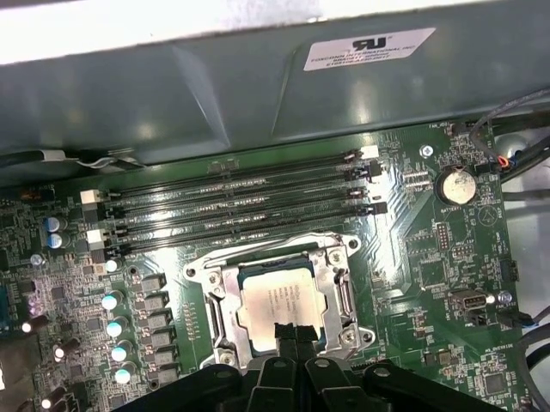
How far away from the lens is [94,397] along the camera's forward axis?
0.192 metres

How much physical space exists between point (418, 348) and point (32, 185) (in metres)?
0.243

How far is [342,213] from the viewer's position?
0.197 metres

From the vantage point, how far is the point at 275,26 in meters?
0.070

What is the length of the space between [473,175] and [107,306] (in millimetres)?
224

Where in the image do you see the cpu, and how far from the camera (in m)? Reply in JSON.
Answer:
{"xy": [275, 302], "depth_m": 0.190}

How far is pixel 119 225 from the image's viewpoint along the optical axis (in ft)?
0.606

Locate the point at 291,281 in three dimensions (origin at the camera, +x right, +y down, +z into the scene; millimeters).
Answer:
(9, 40, 190)

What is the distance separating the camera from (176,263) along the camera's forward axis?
0.194m

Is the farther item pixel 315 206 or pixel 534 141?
pixel 534 141

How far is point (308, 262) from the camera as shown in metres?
0.192

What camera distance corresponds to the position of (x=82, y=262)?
191 mm

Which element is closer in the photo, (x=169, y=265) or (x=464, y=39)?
(x=464, y=39)

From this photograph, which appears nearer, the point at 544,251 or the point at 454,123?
the point at 454,123

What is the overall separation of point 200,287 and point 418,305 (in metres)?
0.130

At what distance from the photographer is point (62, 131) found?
0.124 metres

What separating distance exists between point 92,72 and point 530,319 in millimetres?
236

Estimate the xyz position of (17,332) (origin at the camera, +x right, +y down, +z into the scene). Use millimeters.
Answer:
(-142, 68, 186)
